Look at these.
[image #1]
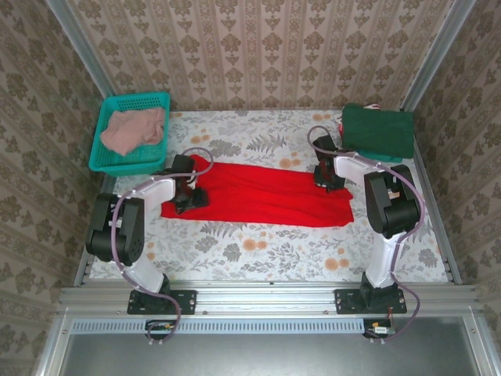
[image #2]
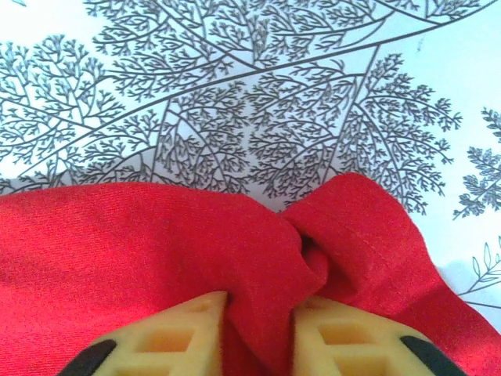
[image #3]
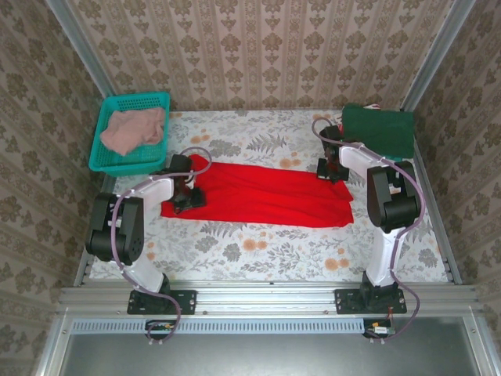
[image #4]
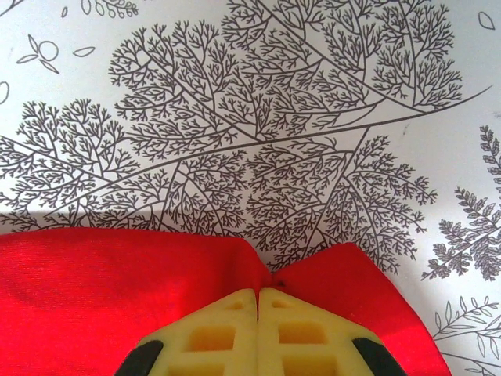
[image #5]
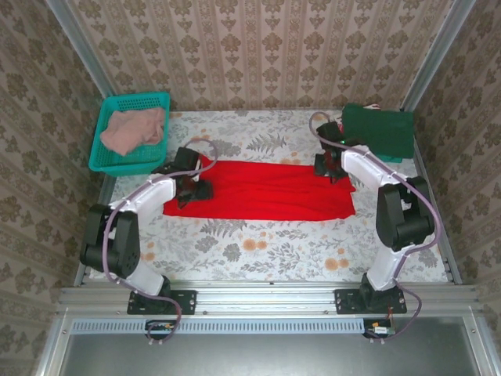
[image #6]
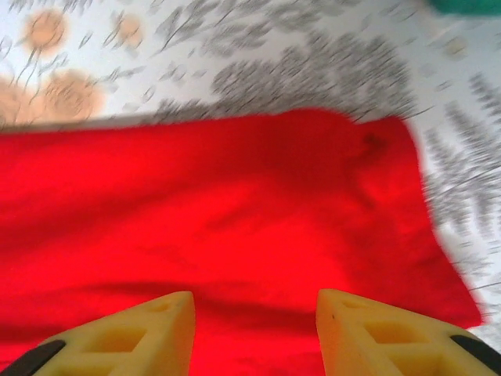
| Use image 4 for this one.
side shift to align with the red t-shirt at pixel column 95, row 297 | left by 4.8 cm |
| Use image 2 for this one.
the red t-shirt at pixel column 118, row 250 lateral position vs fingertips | left by 3.9 cm |
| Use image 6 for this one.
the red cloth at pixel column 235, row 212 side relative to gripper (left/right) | left |
